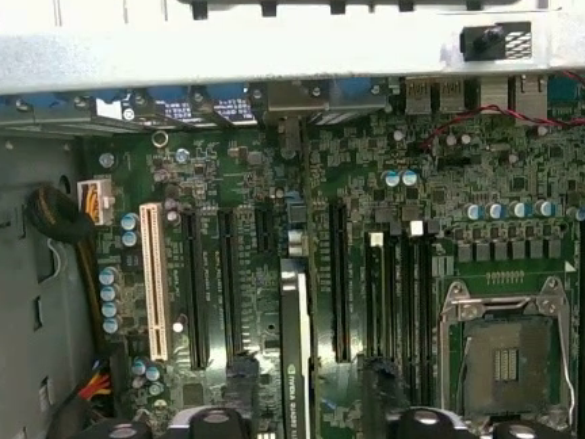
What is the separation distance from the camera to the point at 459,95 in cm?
27.9

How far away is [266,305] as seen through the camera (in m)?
0.305

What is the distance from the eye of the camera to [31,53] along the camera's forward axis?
0.457ft

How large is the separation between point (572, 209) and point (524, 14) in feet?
0.624

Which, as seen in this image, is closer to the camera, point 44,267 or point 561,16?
point 561,16

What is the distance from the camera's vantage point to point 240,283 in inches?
11.90

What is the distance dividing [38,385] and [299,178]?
0.540 feet

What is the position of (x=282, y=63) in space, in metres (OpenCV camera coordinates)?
(-0.003, -0.042, 0.144)

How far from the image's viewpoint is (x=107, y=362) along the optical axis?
0.282 meters

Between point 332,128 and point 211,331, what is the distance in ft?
0.437

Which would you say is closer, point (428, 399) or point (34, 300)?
point (34, 300)

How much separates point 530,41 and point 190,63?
0.306 ft

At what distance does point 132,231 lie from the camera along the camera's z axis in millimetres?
292

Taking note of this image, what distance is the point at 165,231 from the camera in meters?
0.297

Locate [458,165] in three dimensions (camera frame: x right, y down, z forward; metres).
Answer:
(0.091, -0.029, 0.292)

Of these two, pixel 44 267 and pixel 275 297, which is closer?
pixel 44 267

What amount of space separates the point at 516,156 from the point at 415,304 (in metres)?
0.098

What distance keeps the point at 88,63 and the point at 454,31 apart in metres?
0.099

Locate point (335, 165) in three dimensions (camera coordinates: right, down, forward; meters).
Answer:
(0.024, -0.030, 0.297)

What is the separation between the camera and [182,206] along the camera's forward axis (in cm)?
29.6

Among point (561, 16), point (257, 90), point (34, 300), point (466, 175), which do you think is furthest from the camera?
point (466, 175)

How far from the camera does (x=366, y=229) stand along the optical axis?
301 mm

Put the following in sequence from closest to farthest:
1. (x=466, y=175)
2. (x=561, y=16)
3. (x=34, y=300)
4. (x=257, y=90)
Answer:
(x=561, y=16) → (x=257, y=90) → (x=34, y=300) → (x=466, y=175)
